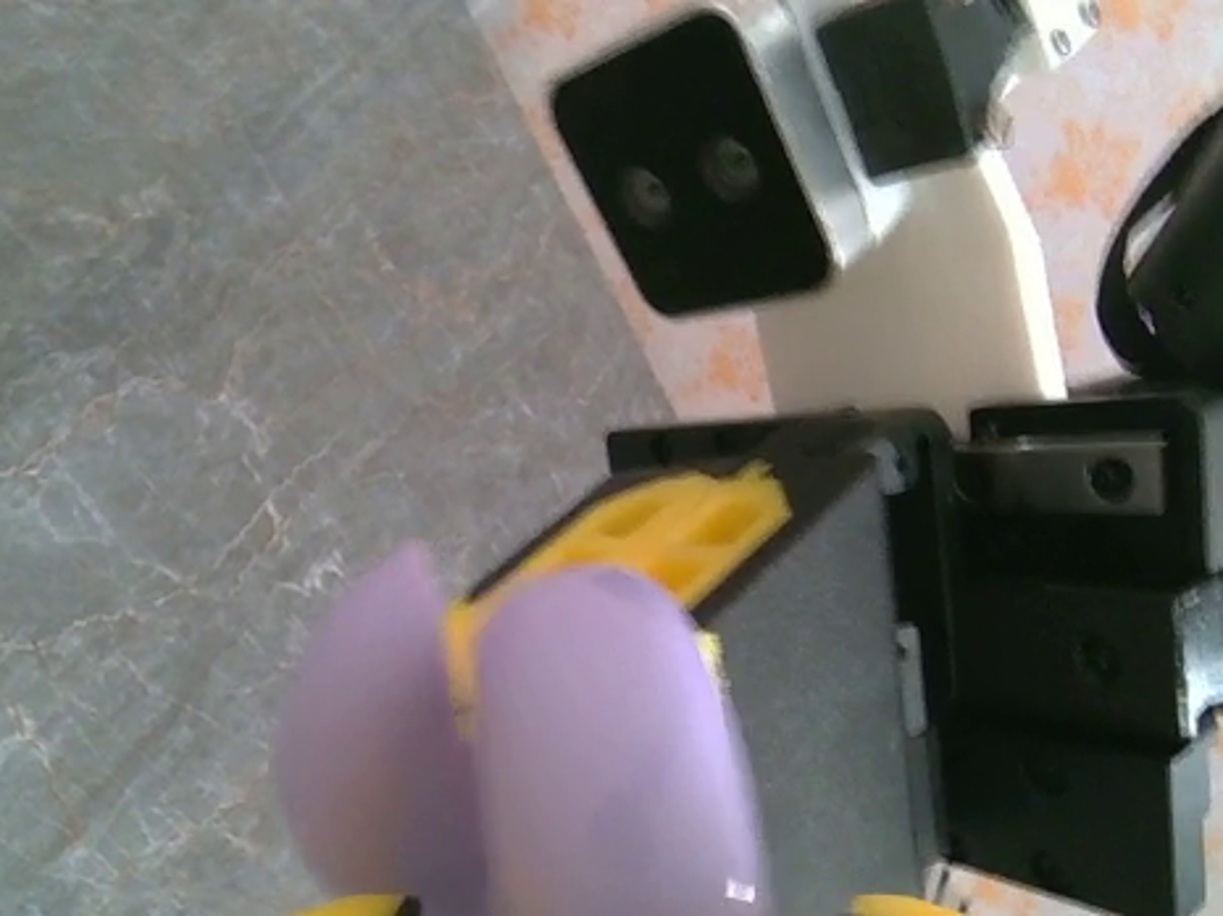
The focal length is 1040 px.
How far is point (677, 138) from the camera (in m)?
0.143
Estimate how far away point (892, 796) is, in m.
0.132
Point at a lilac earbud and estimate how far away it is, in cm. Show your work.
Pixel: (616, 788)
Opposite edges: (489, 862), (758, 830)
Apparent size = √((758 − 489)² + (862 − 830)²) = 271 px
Real size ≈ 2.0 cm
Depth = focal length × real size ÷ apparent size = 1040 × 2.0 ÷ 271 = 7.7 cm
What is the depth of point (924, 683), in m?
0.144
